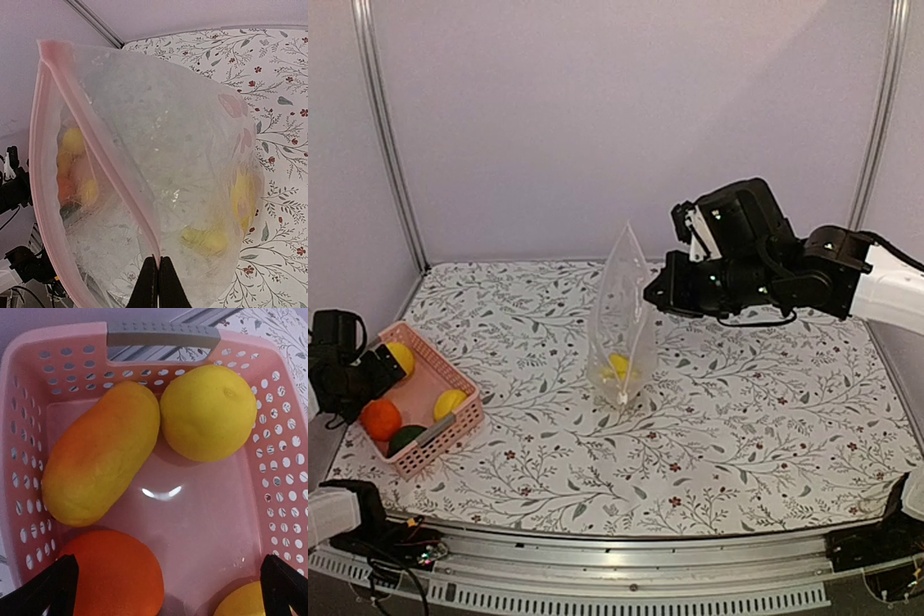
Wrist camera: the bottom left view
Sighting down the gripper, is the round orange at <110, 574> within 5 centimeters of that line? yep
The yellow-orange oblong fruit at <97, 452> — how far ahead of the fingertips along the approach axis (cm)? 5.2 centimeters
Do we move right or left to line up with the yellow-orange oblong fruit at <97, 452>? left
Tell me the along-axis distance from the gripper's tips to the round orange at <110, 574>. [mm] 8 millimeters
